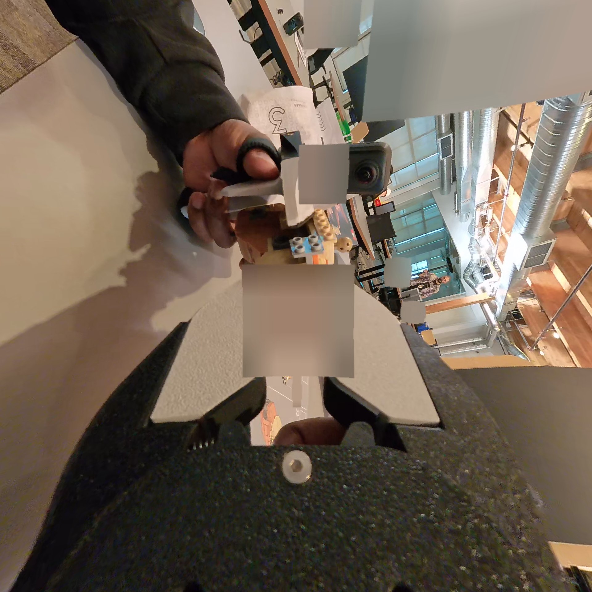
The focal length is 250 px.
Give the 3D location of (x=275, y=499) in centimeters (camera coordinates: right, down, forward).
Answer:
(-0.4, 3.7, 4.5)

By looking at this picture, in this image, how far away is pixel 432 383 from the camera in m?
0.072

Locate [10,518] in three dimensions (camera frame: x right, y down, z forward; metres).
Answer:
(-0.125, 0.097, 0.108)

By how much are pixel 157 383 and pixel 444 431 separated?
7.6 cm

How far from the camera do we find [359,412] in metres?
0.067

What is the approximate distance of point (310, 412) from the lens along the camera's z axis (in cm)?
35.9

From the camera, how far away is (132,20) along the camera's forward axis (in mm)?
202

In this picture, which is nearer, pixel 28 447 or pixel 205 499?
pixel 205 499

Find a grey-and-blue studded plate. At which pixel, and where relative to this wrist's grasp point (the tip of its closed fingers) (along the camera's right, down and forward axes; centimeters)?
(306, 245), offset (0.5, -1.6, -1.7)

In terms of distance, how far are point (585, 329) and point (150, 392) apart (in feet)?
20.664

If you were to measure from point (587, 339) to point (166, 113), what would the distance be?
6.222 m

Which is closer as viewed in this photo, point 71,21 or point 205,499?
point 205,499

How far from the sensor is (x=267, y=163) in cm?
16.2

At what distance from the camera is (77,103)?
184 mm

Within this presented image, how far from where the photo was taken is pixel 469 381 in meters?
0.558

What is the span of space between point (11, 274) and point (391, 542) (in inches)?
7.60

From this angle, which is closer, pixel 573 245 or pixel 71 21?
pixel 71 21

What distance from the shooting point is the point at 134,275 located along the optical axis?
0.187 metres
